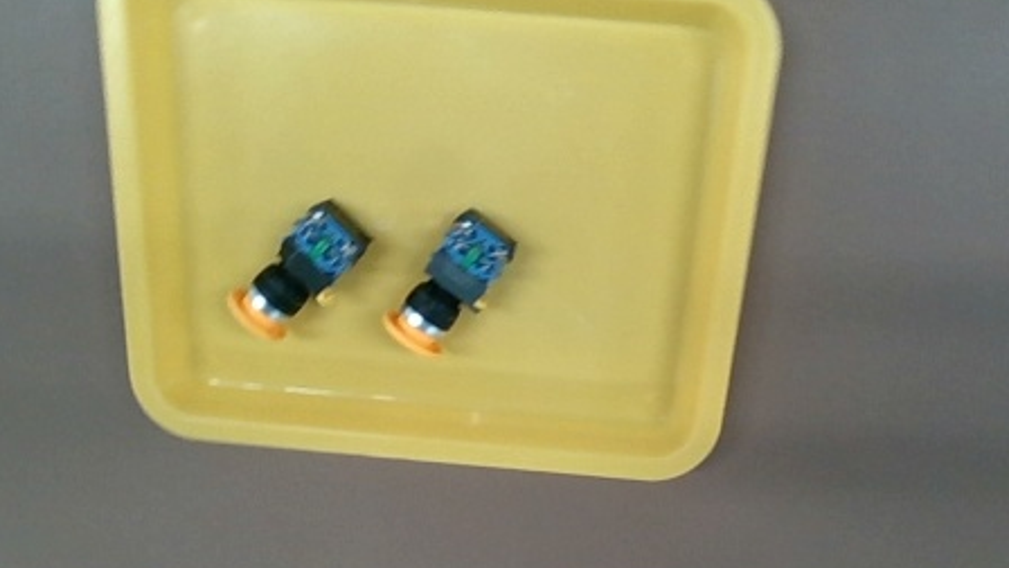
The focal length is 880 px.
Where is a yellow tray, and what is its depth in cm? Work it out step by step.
Location: (566, 109)
Opposite edges: (112, 180), (752, 231)
Size in the image = sqrt((752 - 112)^2 + (231 - 180)^2) = 642 px
Physical size ≈ 33.2 cm
Depth = focal length * physical size / size in the image = 880 * 33.2 / 642 = 45.5 cm
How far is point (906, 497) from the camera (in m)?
0.514
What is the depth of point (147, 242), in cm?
46.6
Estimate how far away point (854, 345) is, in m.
0.485
